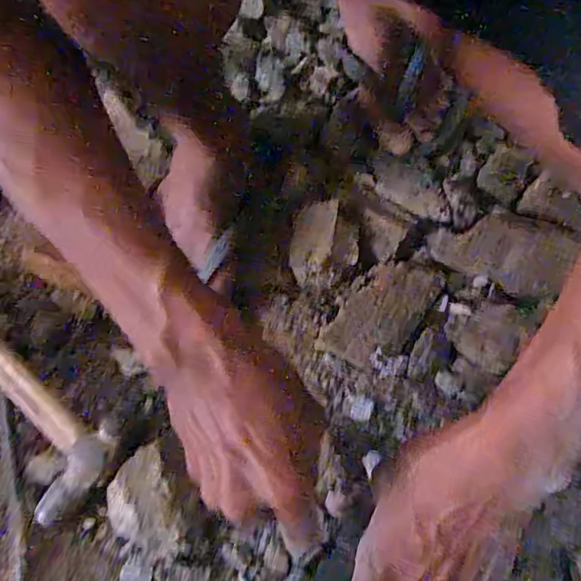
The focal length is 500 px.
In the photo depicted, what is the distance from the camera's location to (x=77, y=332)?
434 millimetres

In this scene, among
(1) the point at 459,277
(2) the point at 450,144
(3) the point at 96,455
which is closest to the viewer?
(3) the point at 96,455

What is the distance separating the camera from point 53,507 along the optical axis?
0.349 m

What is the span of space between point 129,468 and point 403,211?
1.102ft

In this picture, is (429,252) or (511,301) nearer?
(511,301)

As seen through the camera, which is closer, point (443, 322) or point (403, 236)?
point (443, 322)

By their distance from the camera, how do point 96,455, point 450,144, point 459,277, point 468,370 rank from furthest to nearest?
point 450,144 > point 459,277 > point 468,370 > point 96,455

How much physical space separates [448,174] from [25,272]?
42.5cm

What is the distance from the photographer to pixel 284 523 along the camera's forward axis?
1.130 ft

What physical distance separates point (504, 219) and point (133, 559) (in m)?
0.414

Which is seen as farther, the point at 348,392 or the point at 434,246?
the point at 434,246

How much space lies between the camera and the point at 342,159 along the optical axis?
52.0cm

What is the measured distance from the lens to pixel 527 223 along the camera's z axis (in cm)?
45.0

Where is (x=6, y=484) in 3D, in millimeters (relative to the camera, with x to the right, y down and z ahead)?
(-211, 144, 374)

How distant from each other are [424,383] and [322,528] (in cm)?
13.4

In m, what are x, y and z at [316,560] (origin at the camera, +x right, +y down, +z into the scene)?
(0.018, 0.179, 0.331)

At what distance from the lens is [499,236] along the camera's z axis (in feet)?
1.495

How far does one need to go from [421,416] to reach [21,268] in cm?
39.2

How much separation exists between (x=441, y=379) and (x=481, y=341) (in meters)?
0.048

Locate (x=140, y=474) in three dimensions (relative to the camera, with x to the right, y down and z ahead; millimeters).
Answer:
(-102, 126, 343)

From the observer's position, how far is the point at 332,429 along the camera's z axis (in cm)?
37.6

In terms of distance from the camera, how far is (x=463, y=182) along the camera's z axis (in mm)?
490

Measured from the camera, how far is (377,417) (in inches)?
14.87
